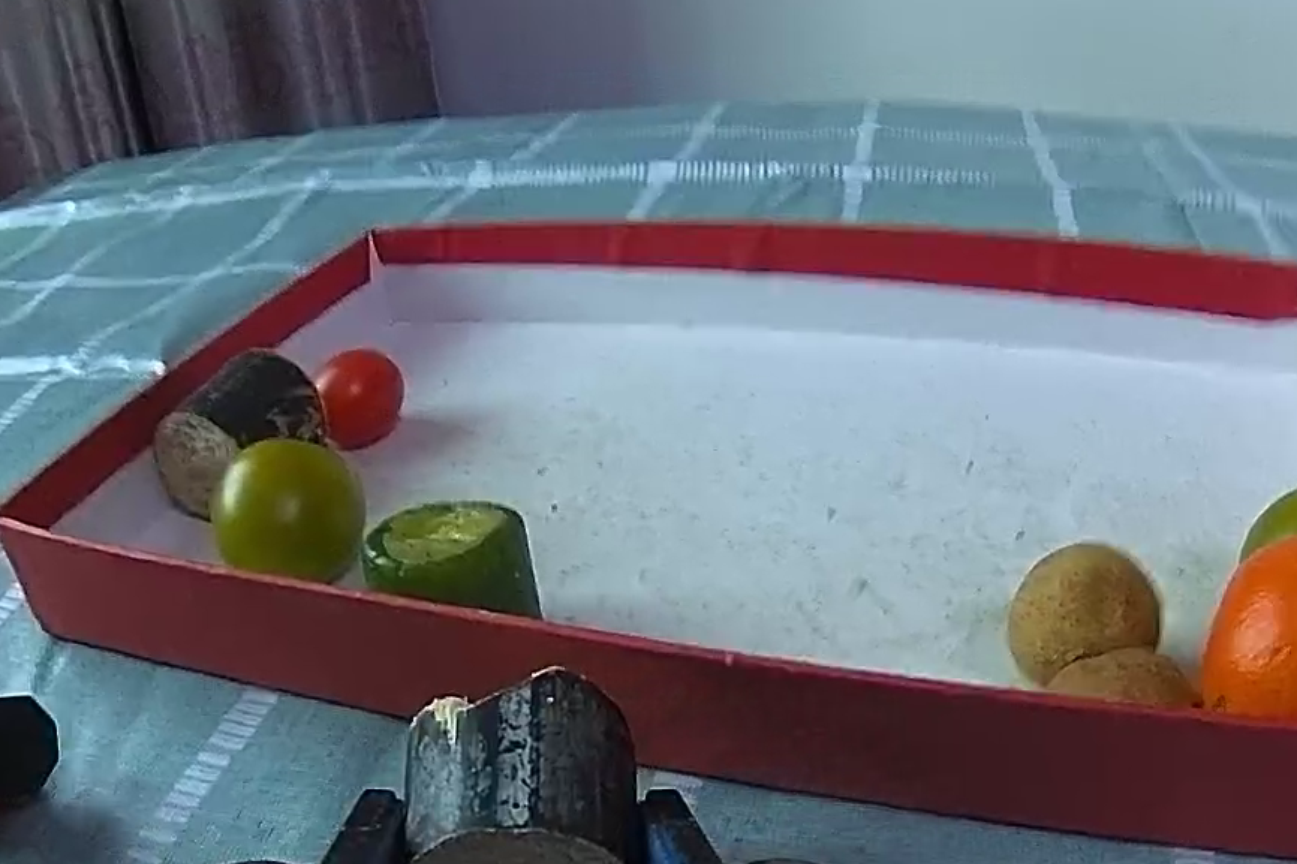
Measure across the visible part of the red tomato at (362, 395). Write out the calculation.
True size ≈ 2.6 cm
Edges: (351, 349), (374, 442)
Size in the image = √((374 − 351)² + (442 − 349)²) = 96 px
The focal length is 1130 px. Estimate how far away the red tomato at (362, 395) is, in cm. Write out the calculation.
Depth = focal length × true size ÷ size in the image = 1130 × 2.6 ÷ 96 = 30.6 cm
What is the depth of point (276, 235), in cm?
49.8
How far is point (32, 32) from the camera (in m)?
0.873
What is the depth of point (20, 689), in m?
0.238
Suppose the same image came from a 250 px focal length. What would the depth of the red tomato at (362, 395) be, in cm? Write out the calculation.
Depth = focal length × true size ÷ size in the image = 250 × 2.6 ÷ 96 = 6.8 cm
